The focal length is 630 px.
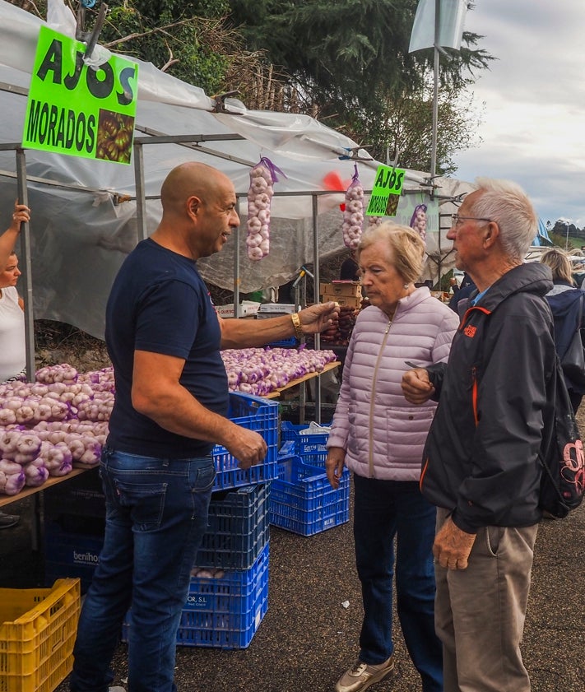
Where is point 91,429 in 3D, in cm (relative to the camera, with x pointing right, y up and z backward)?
(-87, -36, -273)

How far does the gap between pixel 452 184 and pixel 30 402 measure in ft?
28.1

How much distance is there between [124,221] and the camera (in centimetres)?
569

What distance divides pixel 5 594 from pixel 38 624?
0.43 m

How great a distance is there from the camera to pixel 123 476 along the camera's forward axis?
193 cm

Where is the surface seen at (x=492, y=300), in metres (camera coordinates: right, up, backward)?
(0.54, 0.12, -1.70)

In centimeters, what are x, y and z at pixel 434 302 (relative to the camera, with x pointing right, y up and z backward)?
(57, 18, -255)

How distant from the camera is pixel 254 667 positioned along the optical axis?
2787 millimetres

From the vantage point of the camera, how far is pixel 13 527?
13.7ft

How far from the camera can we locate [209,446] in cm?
204

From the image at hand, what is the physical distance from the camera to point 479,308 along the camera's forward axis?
1.72 metres

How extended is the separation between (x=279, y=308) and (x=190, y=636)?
14.8 feet

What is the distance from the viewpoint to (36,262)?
5992 millimetres

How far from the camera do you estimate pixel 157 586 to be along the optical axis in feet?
6.48

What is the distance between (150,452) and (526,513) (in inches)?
42.9

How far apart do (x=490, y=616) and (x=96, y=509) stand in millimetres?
1998

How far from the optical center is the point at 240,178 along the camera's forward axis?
6117 mm

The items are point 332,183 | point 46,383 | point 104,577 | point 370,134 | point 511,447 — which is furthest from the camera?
point 370,134

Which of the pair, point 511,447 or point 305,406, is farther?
point 305,406

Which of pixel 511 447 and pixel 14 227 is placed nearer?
pixel 511 447

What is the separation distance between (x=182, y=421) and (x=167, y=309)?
324 millimetres

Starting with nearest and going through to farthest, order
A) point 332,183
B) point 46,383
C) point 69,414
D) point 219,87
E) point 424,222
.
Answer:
1. point 69,414
2. point 46,383
3. point 332,183
4. point 424,222
5. point 219,87
